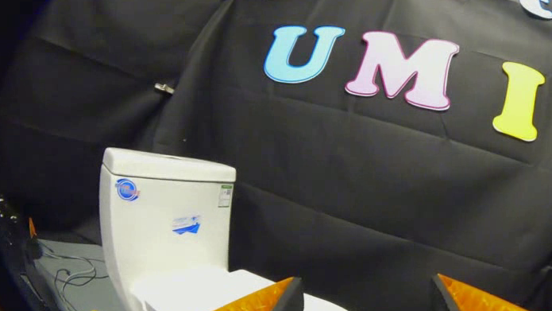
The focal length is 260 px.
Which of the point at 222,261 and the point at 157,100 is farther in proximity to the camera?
the point at 157,100

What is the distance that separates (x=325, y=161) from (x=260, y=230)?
1.196 ft

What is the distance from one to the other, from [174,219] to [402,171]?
0.64 meters

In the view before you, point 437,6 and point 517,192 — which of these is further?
point 437,6

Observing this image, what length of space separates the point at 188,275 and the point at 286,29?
1147mm

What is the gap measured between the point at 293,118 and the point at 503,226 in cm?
81.5

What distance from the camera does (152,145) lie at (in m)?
1.27

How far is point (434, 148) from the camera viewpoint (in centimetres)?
66.9

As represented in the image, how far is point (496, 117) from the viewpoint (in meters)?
0.59

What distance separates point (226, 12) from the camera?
4.516ft

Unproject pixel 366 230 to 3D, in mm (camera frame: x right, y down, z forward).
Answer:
(261, 258, 715)

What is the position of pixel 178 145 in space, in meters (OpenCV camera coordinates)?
(-0.508, -0.060, 1.271)

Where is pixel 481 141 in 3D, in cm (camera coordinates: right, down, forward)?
(60.0, -5.8, 59.8)

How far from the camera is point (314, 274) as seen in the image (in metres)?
0.77

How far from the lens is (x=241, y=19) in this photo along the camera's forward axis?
131.3 cm

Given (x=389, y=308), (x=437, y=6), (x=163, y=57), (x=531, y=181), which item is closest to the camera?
(x=531, y=181)

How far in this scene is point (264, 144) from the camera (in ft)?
3.20

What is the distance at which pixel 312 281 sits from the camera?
2.521 ft

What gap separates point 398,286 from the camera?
626 mm

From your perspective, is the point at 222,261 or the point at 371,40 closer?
the point at 222,261

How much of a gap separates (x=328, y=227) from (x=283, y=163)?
297mm

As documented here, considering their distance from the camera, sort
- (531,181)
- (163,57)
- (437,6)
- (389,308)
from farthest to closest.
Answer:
(163,57)
(437,6)
(389,308)
(531,181)

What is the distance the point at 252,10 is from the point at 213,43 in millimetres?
302
